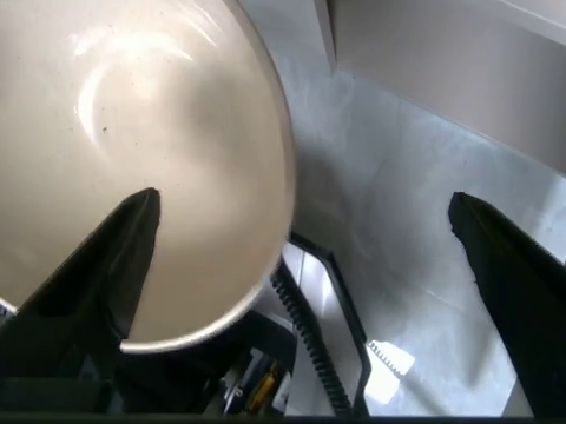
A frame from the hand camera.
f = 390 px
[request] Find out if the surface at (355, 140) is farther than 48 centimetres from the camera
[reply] yes
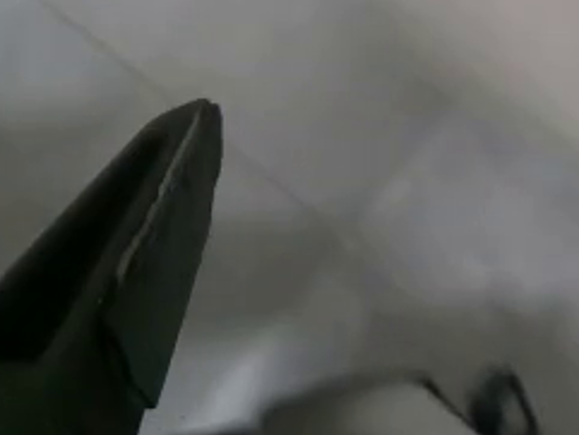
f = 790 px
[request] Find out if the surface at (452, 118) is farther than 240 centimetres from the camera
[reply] no
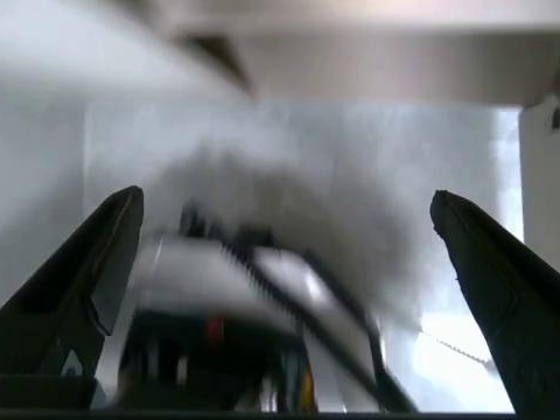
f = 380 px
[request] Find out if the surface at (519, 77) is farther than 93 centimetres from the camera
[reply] no
